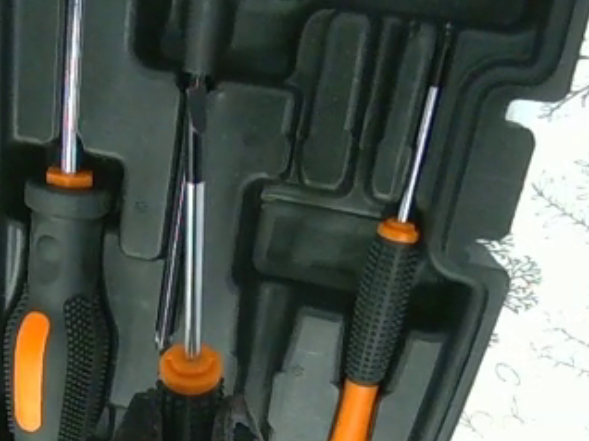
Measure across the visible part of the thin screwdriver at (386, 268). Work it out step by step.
True size ≈ 1.2 cm
Edges: (368, 264), (414, 276)
Size in pixels = sqrt((414 - 368)^2 + (276 - 264)^2) = 48 px
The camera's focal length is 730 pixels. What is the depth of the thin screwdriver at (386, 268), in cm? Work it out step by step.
Distance from the camera = focal length * true size / size in pixels = 730 * 1.2 / 48 = 18.2 cm
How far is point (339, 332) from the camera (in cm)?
19.9
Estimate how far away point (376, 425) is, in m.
0.206
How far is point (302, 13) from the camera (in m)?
0.183
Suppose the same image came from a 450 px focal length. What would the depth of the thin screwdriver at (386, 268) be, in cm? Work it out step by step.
Distance from the camera = focal length * true size / size in pixels = 450 * 1.2 / 48 = 11.2 cm
